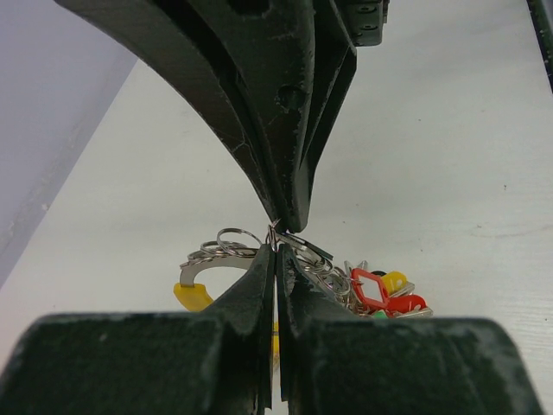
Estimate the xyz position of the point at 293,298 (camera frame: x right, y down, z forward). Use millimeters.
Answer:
(3, 23, 86)

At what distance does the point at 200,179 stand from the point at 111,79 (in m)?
0.46

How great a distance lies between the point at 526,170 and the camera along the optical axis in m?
0.26

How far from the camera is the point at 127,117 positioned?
619mm

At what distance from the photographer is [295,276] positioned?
10.3 cm

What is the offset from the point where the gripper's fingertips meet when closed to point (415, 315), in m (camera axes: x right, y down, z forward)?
(0.095, 0.056, 0.084)

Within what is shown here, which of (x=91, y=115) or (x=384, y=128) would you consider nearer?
(x=384, y=128)

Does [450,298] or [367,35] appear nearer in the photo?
[367,35]

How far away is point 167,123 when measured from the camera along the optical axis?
1.779 feet

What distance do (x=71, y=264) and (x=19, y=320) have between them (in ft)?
0.31

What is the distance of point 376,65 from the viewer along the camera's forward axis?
400mm

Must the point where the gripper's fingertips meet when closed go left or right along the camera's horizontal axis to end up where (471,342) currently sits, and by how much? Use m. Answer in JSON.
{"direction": "right", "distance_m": 0.020}

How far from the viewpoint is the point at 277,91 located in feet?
0.28

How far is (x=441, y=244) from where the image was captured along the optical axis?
0.852 ft

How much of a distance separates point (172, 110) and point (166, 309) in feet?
1.14

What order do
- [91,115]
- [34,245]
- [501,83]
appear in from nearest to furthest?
1. [501,83]
2. [34,245]
3. [91,115]

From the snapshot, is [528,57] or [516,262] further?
[528,57]

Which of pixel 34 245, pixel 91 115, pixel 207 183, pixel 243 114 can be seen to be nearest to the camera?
pixel 243 114

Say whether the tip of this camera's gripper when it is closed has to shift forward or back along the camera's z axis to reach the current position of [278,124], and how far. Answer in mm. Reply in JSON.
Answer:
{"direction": "back", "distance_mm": 52}

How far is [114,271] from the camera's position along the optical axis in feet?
1.34

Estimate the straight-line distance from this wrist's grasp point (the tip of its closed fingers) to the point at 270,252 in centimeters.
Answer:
2.0

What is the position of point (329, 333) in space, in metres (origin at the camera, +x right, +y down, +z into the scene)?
(0.005, 0.012, 0.033)

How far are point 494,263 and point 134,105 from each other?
2.051 feet

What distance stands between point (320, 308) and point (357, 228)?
0.743ft

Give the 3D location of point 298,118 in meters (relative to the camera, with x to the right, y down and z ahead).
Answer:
(0.005, -0.025, 0.095)

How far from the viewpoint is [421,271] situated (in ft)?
0.84
